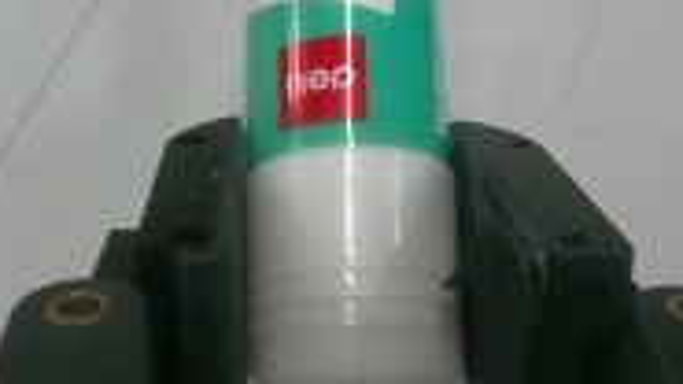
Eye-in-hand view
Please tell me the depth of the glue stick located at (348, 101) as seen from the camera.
8.3 cm
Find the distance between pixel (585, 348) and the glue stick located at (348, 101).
3.3 cm
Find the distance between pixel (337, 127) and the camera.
8.2 cm
